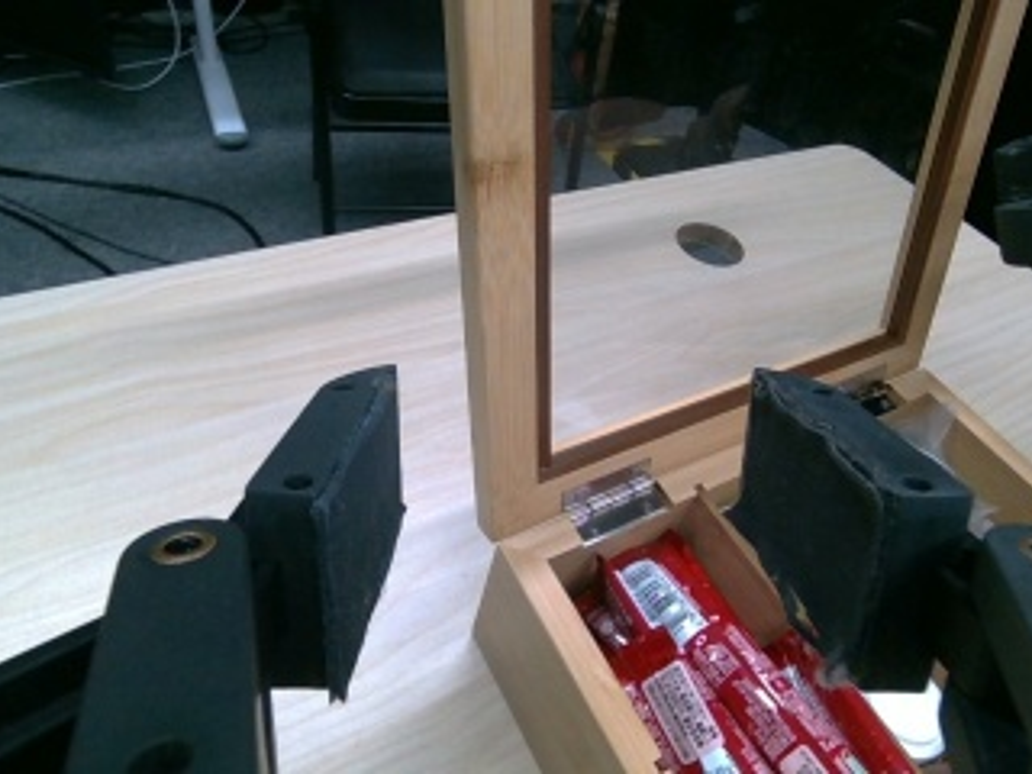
How broad is the metal hinge located at (614, 501)? [centimetres]
1.8
